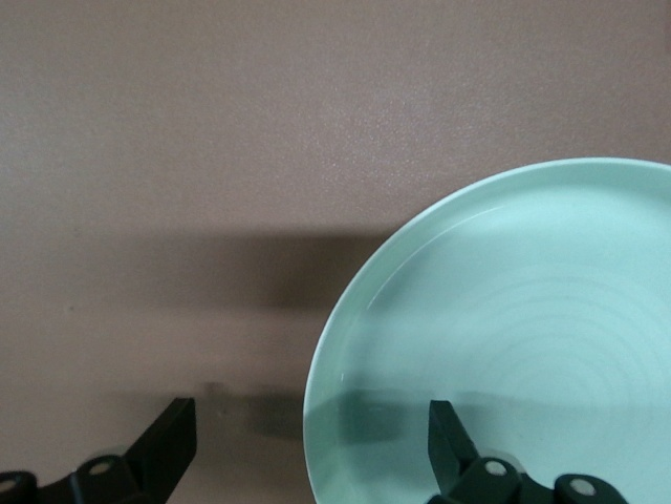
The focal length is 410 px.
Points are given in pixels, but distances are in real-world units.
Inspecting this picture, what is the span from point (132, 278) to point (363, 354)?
9.3 cm

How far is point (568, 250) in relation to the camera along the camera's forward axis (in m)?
0.140

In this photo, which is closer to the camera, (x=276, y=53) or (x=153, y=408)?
(x=276, y=53)

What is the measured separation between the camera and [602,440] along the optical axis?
0.149 metres

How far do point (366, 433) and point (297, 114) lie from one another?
0.121 meters

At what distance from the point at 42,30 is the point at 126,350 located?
12.2 centimetres

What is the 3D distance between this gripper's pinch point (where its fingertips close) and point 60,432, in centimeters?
10.6

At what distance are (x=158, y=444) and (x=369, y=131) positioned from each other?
12.1cm

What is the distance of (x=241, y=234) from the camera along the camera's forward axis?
151 millimetres

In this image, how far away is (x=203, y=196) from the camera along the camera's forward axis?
150 millimetres

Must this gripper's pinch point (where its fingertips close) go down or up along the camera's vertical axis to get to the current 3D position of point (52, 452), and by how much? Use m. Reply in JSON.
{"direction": "down", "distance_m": 0.020}

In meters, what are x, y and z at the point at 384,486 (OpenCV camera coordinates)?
(0.018, 0.089, 0.157)

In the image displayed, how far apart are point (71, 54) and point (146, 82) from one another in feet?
0.096

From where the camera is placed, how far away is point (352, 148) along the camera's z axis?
144mm

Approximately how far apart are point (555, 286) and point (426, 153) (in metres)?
0.065

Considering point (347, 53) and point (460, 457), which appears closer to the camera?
point (460, 457)

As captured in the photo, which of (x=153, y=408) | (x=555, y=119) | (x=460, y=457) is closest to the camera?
(x=460, y=457)

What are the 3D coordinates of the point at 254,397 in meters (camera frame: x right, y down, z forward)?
(-0.033, 0.055, 0.160)

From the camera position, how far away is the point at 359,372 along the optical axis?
0.151 m

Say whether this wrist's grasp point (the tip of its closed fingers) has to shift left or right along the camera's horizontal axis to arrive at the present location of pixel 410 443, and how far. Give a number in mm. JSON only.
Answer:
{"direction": "right", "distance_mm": 38}

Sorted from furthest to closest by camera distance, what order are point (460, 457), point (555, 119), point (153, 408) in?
point (153, 408) > point (555, 119) > point (460, 457)

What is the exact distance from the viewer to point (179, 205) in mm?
151

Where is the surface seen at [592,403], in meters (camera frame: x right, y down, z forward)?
(0.093, 0.054, 0.147)

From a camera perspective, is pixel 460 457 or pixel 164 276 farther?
pixel 164 276

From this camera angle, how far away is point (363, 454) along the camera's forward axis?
0.510 feet

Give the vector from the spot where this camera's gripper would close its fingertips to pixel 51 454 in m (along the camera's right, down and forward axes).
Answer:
(-0.110, 0.020, 0.005)

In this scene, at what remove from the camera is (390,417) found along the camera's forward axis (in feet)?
0.505
